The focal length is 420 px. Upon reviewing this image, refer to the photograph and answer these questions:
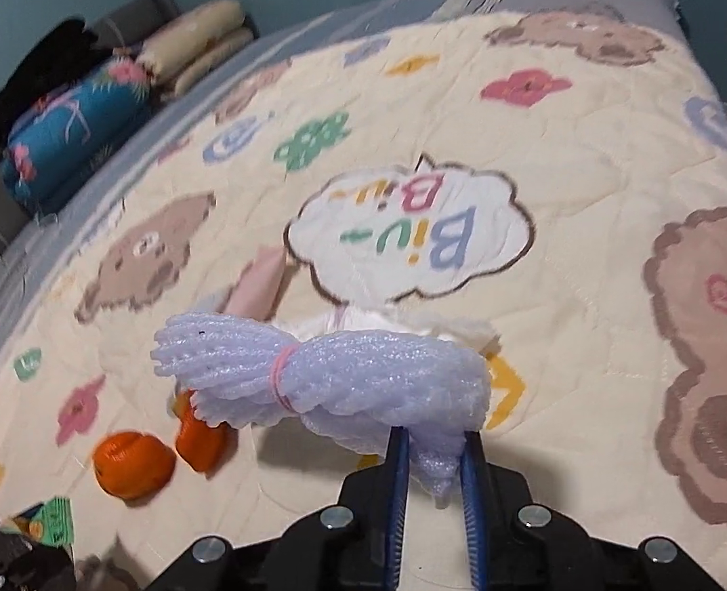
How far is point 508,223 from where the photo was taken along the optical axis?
0.24 m

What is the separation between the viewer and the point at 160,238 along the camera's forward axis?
0.46 m

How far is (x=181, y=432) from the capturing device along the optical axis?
0.691 ft

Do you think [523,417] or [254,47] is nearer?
[523,417]

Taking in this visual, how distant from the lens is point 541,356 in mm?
177

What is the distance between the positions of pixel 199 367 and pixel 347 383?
6.0cm

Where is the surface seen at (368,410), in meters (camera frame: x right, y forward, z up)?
(0.001, 0.114, -0.032)

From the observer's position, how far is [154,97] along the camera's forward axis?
142.7 centimetres

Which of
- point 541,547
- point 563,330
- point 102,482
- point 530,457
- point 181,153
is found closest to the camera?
point 541,547

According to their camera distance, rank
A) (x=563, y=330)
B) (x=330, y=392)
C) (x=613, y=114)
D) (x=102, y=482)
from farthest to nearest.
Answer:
(x=613, y=114), (x=102, y=482), (x=563, y=330), (x=330, y=392)

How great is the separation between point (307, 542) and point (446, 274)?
0.19 m

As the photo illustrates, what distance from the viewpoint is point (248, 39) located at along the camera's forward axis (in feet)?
5.70

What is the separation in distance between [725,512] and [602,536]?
53 mm

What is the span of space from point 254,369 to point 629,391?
14.9 centimetres

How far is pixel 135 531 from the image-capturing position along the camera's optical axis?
20.9 cm

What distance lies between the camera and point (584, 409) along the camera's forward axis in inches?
5.96

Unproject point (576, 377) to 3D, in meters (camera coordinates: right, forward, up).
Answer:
(0.092, 0.163, -0.035)

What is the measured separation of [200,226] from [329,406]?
0.37 meters

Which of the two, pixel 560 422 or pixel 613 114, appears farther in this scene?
pixel 613 114

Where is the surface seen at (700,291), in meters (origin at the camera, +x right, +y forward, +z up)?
(0.165, 0.157, 0.006)

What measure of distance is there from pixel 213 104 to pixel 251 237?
87.0 cm

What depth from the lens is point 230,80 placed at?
118.2 centimetres
